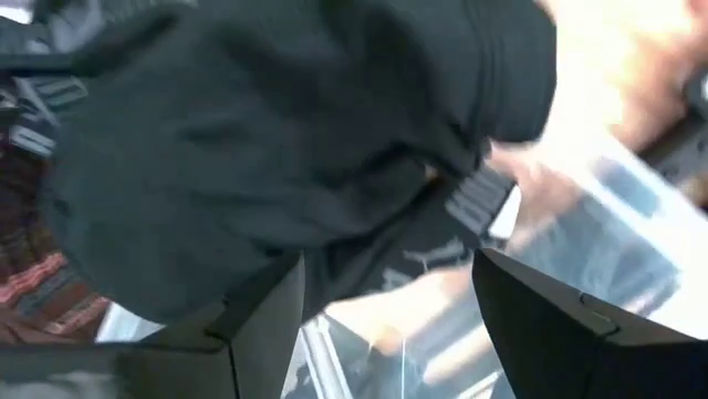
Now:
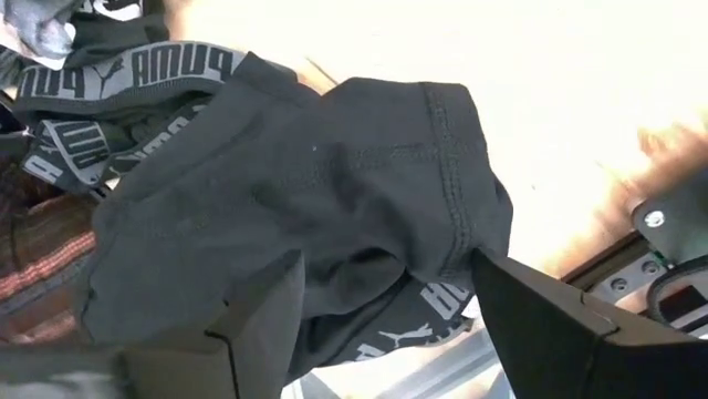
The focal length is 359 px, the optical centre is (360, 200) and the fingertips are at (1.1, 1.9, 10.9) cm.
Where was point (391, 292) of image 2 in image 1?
[409, 204]
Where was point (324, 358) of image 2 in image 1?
[347, 289]
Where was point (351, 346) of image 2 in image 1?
[375, 272]
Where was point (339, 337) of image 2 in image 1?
[361, 262]
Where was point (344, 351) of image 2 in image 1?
[368, 279]
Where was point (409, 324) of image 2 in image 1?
[437, 240]
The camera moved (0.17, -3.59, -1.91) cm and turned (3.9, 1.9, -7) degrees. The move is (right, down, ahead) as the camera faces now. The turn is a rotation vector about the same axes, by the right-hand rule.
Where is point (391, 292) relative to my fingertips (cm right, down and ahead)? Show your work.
Same point in image 1: (409, 204)
Lens distortion: small
Without the rotation = (409, 204) rotated by (-3.9, -1.9, 7) degrees = (395, 234)
Disparity in y = 234 - 292 = -58 px
Pixels from centre = 234 - 200 = 34 px
Depth = (focal length · move down - pixels from centre · move ahead) / disparity = (359 · (-3.59) - 34 · (-1.91)) / (-58) = (-1288.81 - (-64.94)) / (-58) = -1223.87 / (-58) = 21.1 cm
Right of the camera = (x - centre x) · depth / focal length = (391 - 360) · 21.1 / 359 = 1.8 cm
Down from the camera = (y - centre y) · depth / focal length = (292 - 200) · 21.1 / 359 = 5.4 cm
Offset = (right, down, depth) - fingertips = (1.8, 5.4, 21.1) - (1.1, 1.9, 10.9) = (0.7, 3.5, 10.2) cm
Between the fingers? no
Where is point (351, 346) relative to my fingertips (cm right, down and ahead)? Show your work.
Same point in image 1: (375, 272)
Lens distortion: small
Without the rotation = (375, 272) rotated by (-3.9, -1.9, 7) degrees = (353, 298)
Disparity in y = 298 - 346 = -48 px
Pixels from centre = 298 - 200 = 98 px
Depth = (focal length · move down - pixels from centre · move ahead) / disparity = (359 · (-3.59) - 98 · (-1.91)) / (-48) = (-1288.81 - (-187.18)) / (-48) = -1101.63 / (-48) = 23.0 cm
Right of the camera = (x - centre x) · depth / focal length = (351 - 360) · 23.0 / 359 = -0.6 cm
Down from the camera = (y - centre y) · depth / focal length = (346 - 200) · 23.0 / 359 = 9.4 cm
Offset = (right, down, depth) - fingertips = (-0.6, 9.4, 23.0) - (1.1, 1.9, 10.9) = (-1.7, 7.5, 12.1) cm
Between the fingers? no
